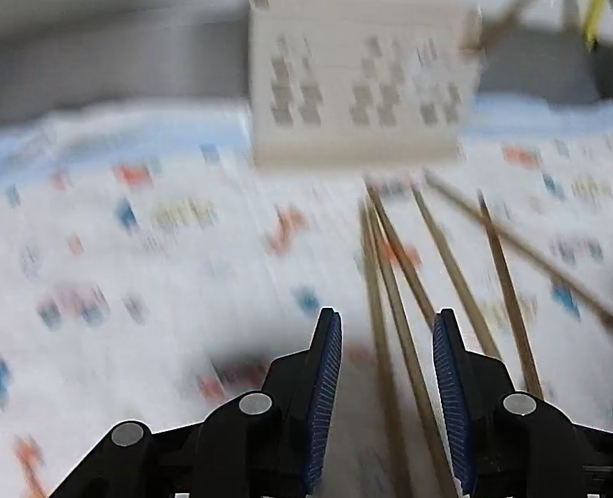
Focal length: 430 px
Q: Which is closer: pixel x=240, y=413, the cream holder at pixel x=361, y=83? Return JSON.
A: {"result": "pixel x=240, y=413"}
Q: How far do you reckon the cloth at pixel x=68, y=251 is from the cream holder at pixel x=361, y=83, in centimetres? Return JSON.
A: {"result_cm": 25.4}
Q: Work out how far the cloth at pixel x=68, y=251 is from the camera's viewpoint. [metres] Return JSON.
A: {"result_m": 0.283}
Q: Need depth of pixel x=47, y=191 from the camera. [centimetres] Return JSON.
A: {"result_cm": 32.9}
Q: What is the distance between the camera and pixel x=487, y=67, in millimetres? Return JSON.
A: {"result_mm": 446}
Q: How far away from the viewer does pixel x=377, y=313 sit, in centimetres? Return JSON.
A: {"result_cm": 25.6}
